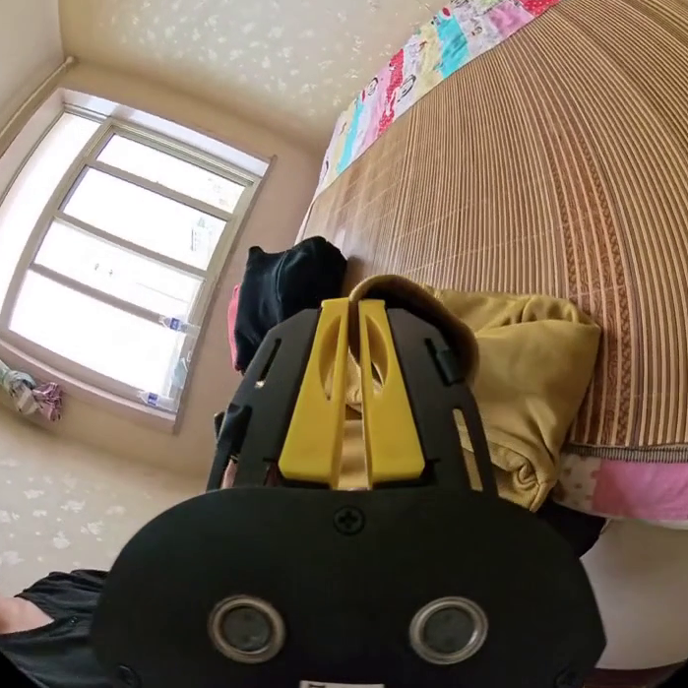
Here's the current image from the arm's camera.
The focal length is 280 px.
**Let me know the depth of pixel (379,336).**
It's 0.098 metres away.

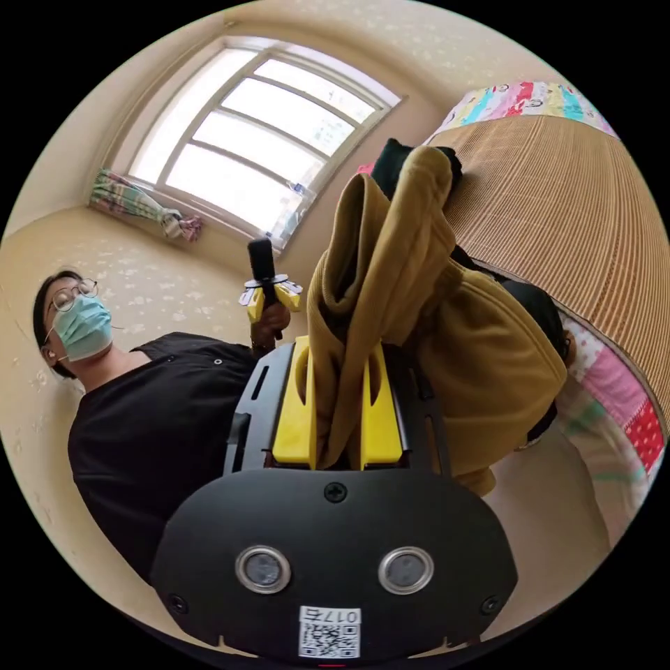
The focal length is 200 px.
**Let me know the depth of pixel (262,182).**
It's 1.161 metres away.

